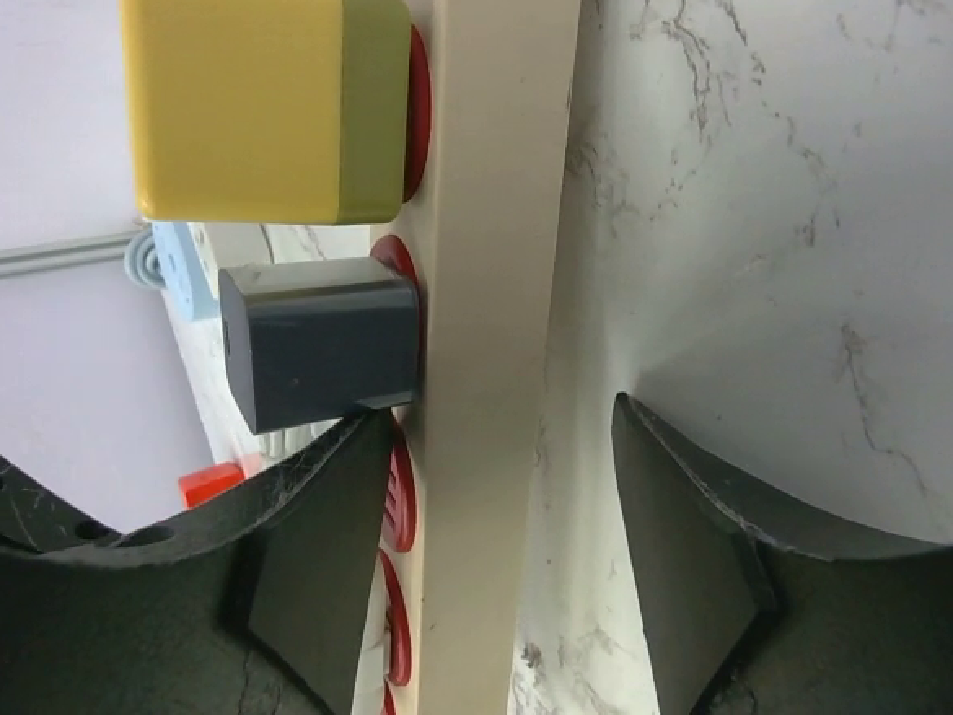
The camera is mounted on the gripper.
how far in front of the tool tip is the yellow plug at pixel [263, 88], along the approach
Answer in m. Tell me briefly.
About 0.017 metres.

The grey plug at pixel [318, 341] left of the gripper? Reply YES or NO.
YES

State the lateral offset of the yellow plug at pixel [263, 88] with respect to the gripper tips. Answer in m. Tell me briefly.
From here, 0.039 metres left.

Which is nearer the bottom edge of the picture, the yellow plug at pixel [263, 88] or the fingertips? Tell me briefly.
The fingertips are closer to the bottom edge than the yellow plug at pixel [263, 88].

